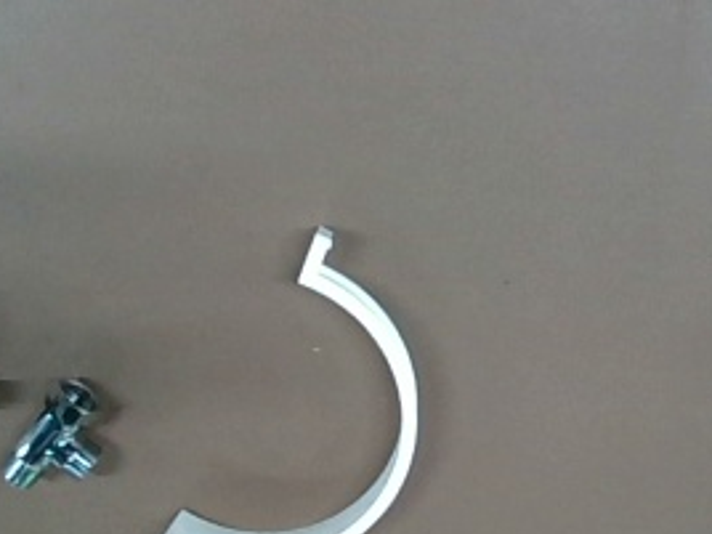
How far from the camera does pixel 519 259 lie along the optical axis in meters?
0.506

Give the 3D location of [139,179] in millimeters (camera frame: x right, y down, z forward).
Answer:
(-105, -43, 504)

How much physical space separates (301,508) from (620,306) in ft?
0.636

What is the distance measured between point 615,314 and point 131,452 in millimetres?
256

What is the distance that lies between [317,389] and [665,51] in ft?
0.780

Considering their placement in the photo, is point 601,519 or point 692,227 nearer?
point 692,227

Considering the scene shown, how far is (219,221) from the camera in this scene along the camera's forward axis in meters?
0.507

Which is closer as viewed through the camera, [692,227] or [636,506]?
[692,227]

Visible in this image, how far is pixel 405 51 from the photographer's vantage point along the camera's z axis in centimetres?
48.4

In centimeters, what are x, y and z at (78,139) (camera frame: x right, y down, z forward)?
(-13.4, -6.2, 50.0)

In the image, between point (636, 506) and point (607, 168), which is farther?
point (636, 506)

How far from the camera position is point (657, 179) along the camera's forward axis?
49.4 cm

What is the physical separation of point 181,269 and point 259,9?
0.133 meters

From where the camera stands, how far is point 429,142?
0.494 meters

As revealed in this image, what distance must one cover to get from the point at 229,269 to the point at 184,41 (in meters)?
0.113

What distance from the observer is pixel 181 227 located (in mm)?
509

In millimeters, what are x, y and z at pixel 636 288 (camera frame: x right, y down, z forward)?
(139, 10, 507)

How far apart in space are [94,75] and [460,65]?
17.5 centimetres

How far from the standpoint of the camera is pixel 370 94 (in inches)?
19.27

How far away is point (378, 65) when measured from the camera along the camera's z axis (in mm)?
486

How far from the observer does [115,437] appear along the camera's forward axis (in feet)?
1.758
